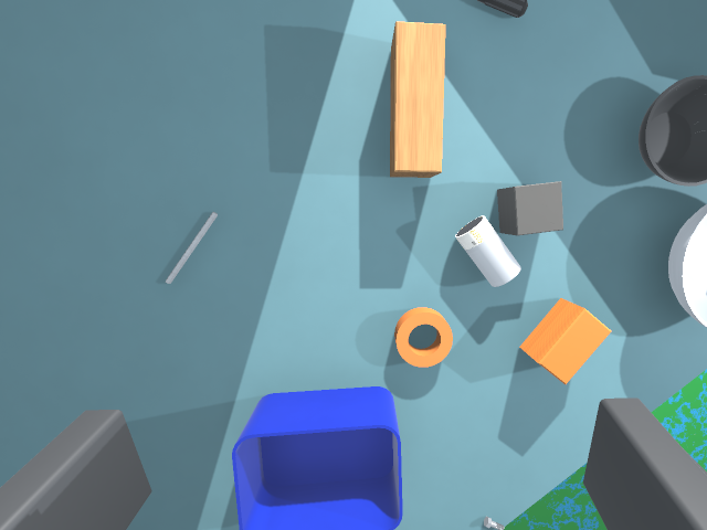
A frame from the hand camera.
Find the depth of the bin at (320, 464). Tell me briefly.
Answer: Roughly 38.6 cm from the viewpoint.
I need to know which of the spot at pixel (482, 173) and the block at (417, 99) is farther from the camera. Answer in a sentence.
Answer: My answer is the spot at pixel (482, 173).
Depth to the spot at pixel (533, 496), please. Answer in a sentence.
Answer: I'd estimate 38.9 cm.
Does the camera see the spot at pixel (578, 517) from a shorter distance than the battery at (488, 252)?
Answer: No.
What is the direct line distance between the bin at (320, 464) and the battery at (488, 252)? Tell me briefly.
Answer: Just about 27.6 cm.
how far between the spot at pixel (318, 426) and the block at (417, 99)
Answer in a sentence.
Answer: My estimate is 28.0 cm.
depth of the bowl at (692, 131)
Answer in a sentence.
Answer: The camera is 32.2 cm from the bowl at (692, 131).
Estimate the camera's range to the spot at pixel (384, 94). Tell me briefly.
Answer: 33.3 cm.
